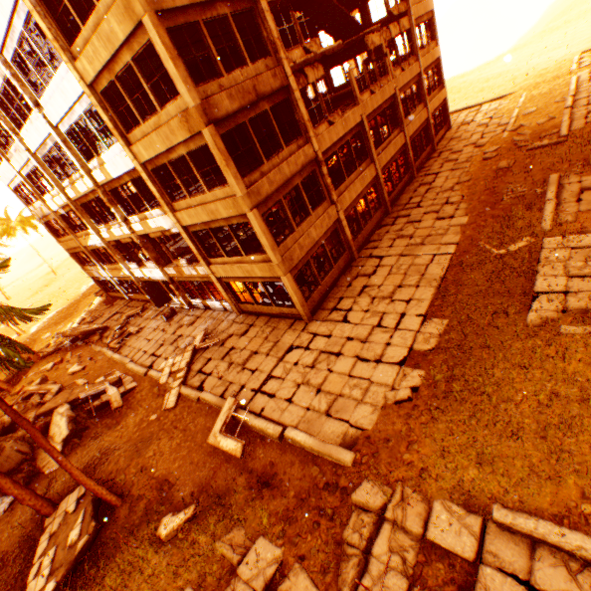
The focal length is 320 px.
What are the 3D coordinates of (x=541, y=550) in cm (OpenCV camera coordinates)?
(422, 437, 534)

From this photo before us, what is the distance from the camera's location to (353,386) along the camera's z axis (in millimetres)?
10707

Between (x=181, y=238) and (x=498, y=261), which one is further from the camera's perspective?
(x=181, y=238)

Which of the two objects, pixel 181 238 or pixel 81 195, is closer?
pixel 81 195

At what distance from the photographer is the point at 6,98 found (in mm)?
16596

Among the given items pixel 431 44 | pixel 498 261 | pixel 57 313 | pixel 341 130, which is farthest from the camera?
pixel 57 313

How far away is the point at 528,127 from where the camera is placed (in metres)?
21.7

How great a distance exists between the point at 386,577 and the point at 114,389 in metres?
14.3

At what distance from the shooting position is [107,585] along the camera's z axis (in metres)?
8.26

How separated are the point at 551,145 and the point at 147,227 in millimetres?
22157

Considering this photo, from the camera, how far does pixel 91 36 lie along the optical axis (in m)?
10.6

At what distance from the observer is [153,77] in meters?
17.4

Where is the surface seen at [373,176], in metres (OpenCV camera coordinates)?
(4.53, -6.88, 18.62)

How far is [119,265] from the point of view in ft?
78.1

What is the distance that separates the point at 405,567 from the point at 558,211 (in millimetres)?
14297

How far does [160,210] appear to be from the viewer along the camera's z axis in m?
15.5

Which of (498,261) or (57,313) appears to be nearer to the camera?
(498,261)

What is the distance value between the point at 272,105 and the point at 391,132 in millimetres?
10946

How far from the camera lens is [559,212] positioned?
13139 mm

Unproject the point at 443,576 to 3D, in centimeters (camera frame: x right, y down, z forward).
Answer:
(273, 519, 575)

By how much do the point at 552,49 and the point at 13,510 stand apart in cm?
7073

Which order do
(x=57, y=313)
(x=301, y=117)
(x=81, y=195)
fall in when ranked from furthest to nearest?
1. (x=57, y=313)
2. (x=81, y=195)
3. (x=301, y=117)

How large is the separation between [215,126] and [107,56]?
4.13m
